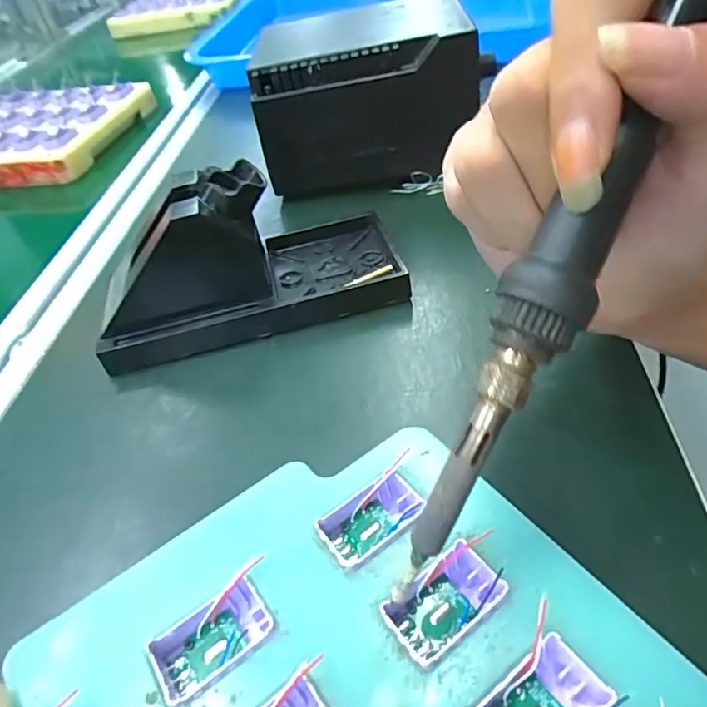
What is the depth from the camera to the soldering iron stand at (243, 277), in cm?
27.8
